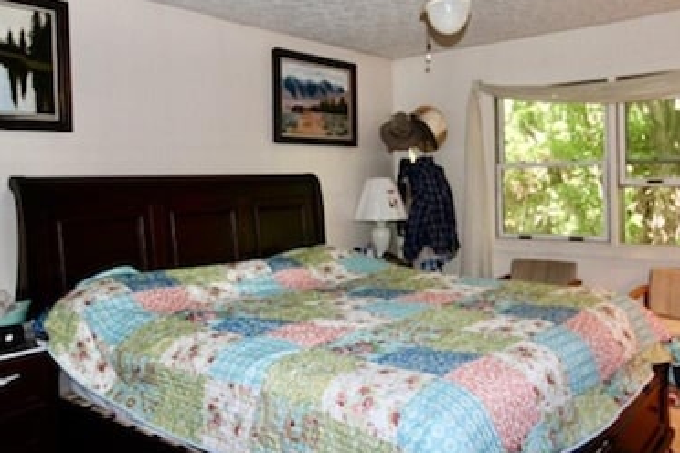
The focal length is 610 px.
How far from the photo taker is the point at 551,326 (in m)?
2.41

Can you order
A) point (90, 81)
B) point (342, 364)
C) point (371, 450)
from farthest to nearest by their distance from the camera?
1. point (90, 81)
2. point (342, 364)
3. point (371, 450)

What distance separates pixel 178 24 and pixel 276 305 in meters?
1.90

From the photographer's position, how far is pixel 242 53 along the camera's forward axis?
409 cm

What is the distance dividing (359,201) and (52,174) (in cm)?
241

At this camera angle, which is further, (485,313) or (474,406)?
(485,313)

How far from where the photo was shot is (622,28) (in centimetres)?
420

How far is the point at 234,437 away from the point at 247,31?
290 cm

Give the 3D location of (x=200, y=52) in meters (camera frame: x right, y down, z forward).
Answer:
(-0.87, -1.09, 3.84)

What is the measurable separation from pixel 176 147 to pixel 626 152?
311 centimetres

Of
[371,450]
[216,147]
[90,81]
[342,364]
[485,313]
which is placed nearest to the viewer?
[371,450]

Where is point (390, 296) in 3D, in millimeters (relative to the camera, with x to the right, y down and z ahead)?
(257, 356, 3124)

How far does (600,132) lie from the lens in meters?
4.46

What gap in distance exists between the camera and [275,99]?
430 centimetres

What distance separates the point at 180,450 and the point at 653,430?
2.11m

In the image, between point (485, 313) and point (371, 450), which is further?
point (485, 313)

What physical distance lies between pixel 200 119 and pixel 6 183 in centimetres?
123

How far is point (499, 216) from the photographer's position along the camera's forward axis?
196 inches

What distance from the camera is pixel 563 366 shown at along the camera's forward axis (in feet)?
7.00

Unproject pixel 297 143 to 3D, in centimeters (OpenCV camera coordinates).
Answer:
(-31, -61, 450)

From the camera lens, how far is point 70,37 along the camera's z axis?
3206 mm

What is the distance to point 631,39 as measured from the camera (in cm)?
417
